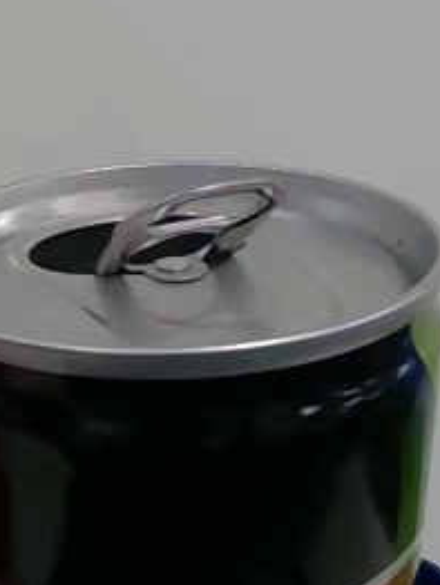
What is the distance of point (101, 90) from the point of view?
0.222 meters

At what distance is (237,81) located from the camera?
0.234 meters

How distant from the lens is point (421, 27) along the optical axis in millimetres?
248

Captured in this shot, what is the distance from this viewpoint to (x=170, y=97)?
0.751 feet

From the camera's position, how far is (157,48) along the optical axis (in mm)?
223

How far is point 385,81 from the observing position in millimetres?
250

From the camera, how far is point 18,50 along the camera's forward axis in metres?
0.211

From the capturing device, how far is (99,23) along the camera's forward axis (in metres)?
0.216

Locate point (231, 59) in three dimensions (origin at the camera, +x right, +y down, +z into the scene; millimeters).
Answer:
(3, -62, 231)

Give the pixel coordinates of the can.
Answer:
[179,545]

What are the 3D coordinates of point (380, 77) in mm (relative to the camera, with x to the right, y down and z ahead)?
(46, -61, 249)
